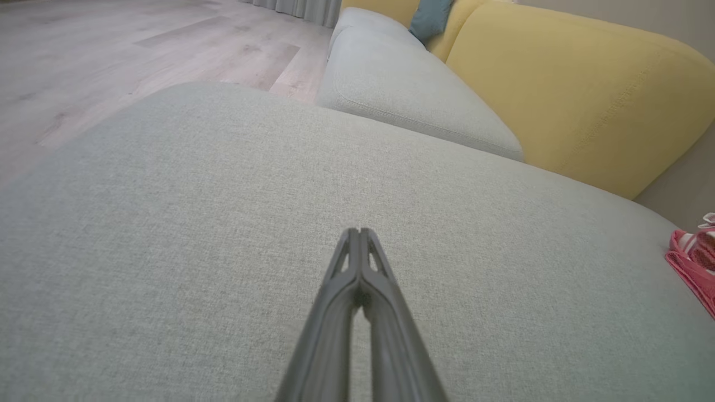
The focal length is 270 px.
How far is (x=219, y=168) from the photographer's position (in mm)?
256

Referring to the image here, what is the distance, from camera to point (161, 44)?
1406mm

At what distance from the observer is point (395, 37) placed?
1.408 meters

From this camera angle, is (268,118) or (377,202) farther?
(268,118)

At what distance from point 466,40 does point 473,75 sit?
0.975 ft

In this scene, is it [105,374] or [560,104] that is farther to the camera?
[560,104]

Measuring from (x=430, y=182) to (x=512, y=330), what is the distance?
0.588 ft

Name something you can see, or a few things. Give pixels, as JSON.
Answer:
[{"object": "garment", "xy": [695, 257]}]

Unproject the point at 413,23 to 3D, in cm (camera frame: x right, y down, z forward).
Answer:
(37.1, -127.2, 179.4)

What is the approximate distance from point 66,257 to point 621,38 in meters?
1.011

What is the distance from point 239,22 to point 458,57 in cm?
190.0

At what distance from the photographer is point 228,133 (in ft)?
1.000

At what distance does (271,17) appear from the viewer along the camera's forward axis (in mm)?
2718

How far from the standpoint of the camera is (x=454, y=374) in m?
0.184

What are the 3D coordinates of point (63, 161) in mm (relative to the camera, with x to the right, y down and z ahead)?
(-257, -45, 225)

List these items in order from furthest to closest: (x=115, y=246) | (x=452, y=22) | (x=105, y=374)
(x=452, y=22) > (x=115, y=246) > (x=105, y=374)

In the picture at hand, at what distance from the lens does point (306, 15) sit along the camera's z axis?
3151 mm

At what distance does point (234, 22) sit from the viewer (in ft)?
7.102
